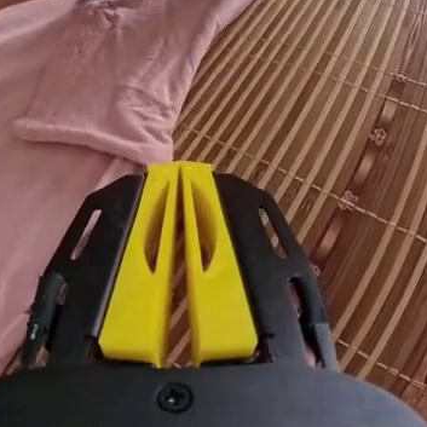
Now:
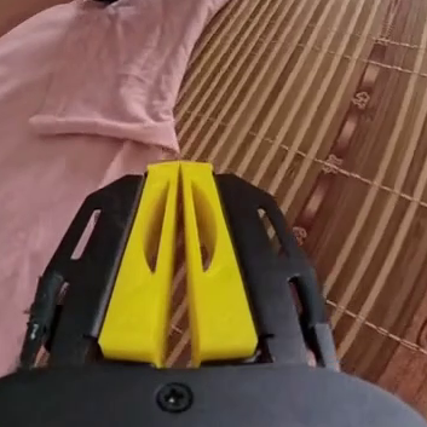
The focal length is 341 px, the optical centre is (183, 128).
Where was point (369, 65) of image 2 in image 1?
[387, 102]
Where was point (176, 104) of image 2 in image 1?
[179, 123]
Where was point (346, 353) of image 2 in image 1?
hidden
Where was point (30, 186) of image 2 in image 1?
[11, 198]
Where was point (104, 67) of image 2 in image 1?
[103, 74]
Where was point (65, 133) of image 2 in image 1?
[55, 143]
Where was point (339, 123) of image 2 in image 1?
[355, 159]
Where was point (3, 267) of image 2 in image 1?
out of view
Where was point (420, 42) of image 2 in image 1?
out of view
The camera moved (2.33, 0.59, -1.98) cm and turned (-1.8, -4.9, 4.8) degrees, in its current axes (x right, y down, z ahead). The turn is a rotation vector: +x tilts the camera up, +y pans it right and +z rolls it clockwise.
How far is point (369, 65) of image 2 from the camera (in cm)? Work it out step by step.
Same point in image 1: (387, 102)
Lens distortion: too large to triangulate
Estimated depth ≈ 21.1 cm
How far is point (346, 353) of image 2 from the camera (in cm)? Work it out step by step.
Same point in image 1: hidden, so can't triangulate
Estimated depth ≈ 14.3 cm
